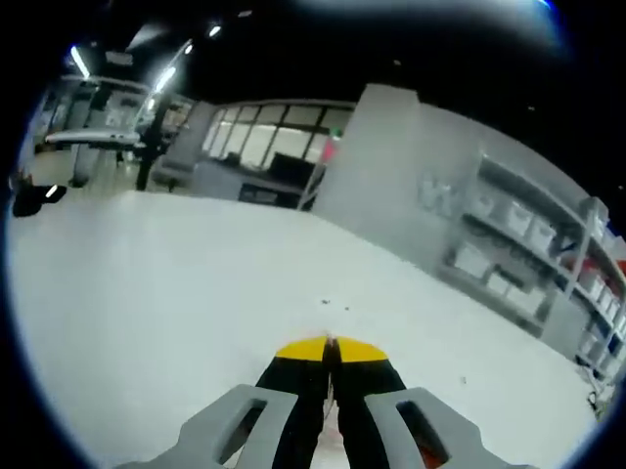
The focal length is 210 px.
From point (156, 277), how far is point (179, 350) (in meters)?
0.106

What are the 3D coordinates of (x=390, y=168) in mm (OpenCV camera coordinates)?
(746, -823, 2138)

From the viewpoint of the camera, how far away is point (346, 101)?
9.374 feet

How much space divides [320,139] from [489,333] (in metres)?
3.538

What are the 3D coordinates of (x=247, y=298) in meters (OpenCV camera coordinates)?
(-0.091, 0.068, 0.229)

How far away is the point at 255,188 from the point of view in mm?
2024

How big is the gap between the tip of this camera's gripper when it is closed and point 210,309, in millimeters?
141

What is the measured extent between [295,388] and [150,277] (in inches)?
8.43

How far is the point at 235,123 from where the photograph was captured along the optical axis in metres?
4.267

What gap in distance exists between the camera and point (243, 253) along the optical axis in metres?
0.336

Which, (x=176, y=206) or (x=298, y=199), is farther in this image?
(x=298, y=199)

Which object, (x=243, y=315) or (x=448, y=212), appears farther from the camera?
(x=448, y=212)

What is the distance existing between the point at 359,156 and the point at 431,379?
2.448 metres

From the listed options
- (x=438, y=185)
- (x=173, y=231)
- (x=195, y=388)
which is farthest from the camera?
(x=438, y=185)

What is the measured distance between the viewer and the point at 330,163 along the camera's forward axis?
2500 mm

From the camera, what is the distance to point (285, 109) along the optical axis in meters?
3.608

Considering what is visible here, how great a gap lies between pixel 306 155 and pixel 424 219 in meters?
2.337

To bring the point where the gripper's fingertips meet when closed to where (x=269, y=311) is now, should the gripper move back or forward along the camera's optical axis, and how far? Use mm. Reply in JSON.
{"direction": "forward", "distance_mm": 98}

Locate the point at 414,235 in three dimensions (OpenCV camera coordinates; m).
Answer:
(0.946, -0.063, 2.038)

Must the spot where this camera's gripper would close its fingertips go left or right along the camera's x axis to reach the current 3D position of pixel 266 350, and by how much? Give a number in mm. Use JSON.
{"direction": "left", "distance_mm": 64}

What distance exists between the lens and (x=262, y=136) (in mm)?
3880

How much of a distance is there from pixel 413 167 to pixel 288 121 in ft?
9.157

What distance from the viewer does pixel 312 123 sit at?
10.899 ft

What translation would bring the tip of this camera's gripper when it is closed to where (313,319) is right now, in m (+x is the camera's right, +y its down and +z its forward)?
(-0.024, 0.040, 0.114)

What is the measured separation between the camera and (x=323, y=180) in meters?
2.547

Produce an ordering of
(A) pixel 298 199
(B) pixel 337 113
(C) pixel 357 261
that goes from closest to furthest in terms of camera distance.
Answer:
1. (C) pixel 357 261
2. (A) pixel 298 199
3. (B) pixel 337 113

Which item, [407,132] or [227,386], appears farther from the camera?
[407,132]
